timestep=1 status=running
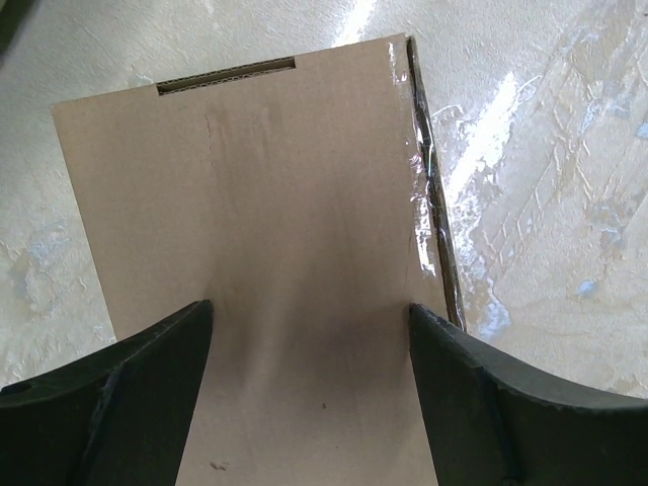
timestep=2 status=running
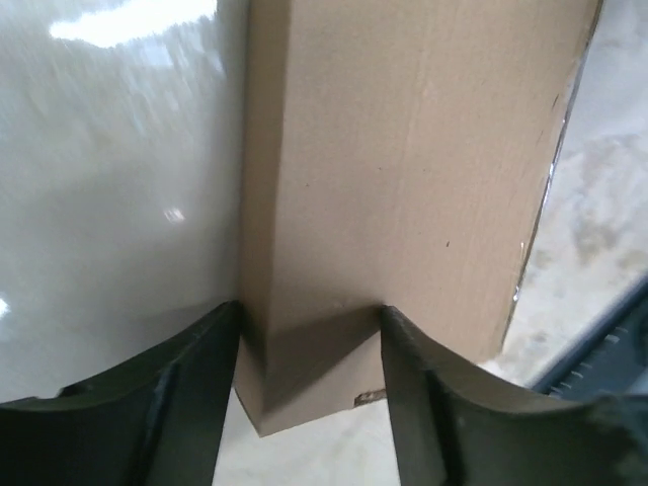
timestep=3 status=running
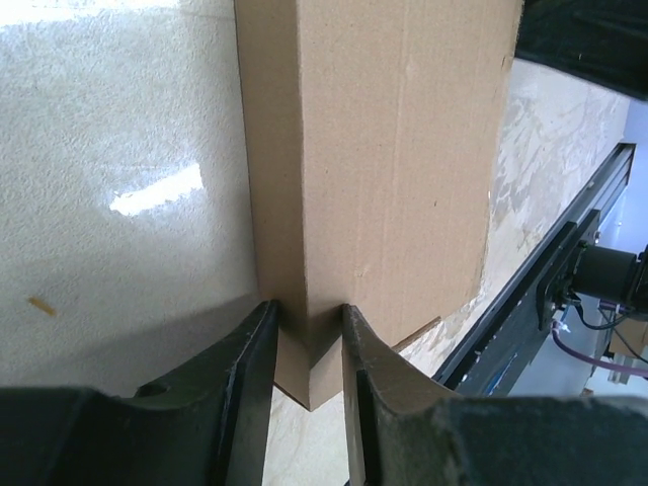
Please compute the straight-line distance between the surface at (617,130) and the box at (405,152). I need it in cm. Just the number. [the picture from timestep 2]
21.9
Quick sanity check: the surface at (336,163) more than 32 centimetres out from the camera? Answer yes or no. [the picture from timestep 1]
No.
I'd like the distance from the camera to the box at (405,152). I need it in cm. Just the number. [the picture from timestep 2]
13.0
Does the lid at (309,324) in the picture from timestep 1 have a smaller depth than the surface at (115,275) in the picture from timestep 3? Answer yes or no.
No.
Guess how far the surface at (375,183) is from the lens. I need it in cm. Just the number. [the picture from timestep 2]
12.9
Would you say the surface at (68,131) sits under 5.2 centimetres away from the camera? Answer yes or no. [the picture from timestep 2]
No.
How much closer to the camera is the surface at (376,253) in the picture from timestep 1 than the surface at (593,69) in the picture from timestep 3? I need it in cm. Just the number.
2.8
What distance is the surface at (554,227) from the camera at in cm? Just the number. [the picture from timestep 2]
26.0
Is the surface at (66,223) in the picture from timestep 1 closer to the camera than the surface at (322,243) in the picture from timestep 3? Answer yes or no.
No.
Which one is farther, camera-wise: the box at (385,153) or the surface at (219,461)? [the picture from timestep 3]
box at (385,153)
